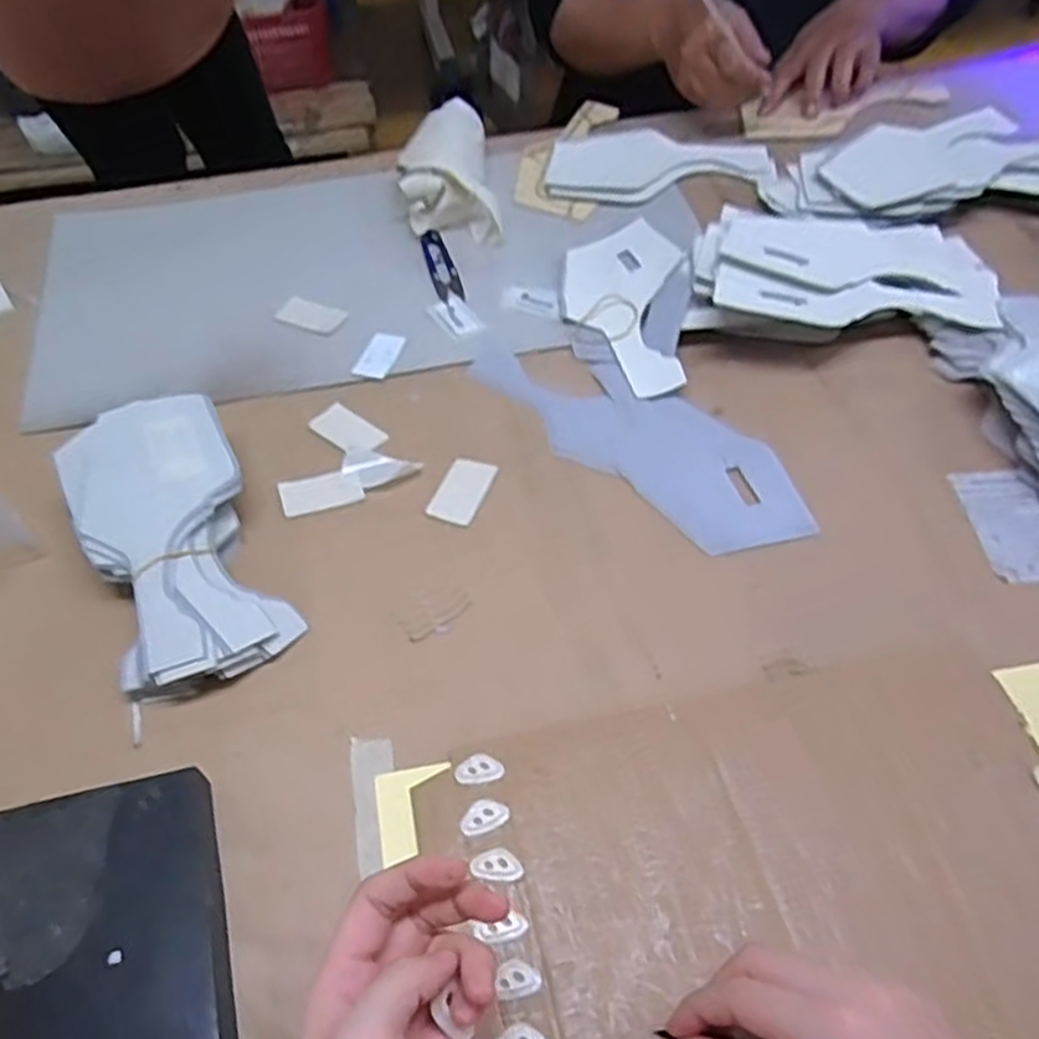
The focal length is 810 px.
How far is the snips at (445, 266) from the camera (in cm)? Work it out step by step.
Endpoints: (430, 230), (461, 300)
Actual size ≈ 6.6 cm
Apparent size = √((461 − 430)² + (300 − 230)²) = 77 px
Distance from the camera = focal length × actual size / apparent size = 810 × 6.6 / 77 = 69.4 cm
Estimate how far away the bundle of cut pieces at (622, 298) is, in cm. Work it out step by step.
Endpoints: (638, 219), (638, 398)
Actual size ≈ 14.0 cm
Apparent size = 398 − 219 = 179 px
Distance from the camera = focal length × actual size / apparent size = 810 × 14.0 / 179 = 63.4 cm
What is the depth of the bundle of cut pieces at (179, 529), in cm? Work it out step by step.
Endpoints: (137, 400), (224, 679)
Actual size ≈ 18.3 cm
Apparent size = √((224 − 137)² + (679 − 400)²) = 292 px
Distance from the camera = focal length × actual size / apparent size = 810 × 18.3 / 292 = 50.8 cm
